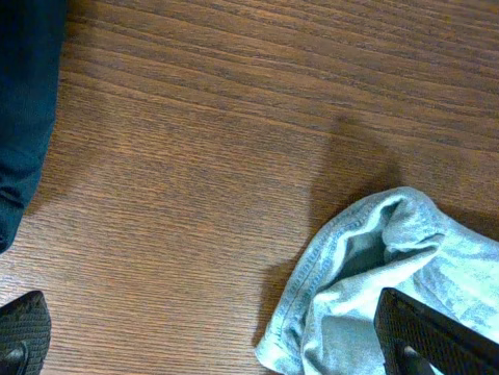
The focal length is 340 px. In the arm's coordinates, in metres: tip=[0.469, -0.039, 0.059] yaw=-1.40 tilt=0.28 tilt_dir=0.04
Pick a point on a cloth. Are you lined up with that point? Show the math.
Cloth: pixel (391, 244)
Where the gripper would land: (209, 233)
Gap right in the picture ≈ 0.079 m
Gap up in the picture ≈ 0.001 m
Picture right, in the arm's axes = (cos(yaw), sin(yaw)) = (cos(-1.40), sin(-1.40)) = (0.170, -0.985)
Picture up, in the arm's axes = (-sin(yaw), cos(yaw)) = (0.985, 0.170)
Move = gap right × picture right + gap up × picture up = 0.079 × (0.170, -0.985) + 0.001 × (0.985, 0.170) = (0.014, -0.078) m
New position = tip + move = (0.469, -0.039) + (0.014, -0.078) = (0.483, -0.117) m
Distance to move = √(0.014² + (-0.078)²) = 0.079 m
Lined up (within 0.02 m)? 0.079 ≥ 0.02, so no
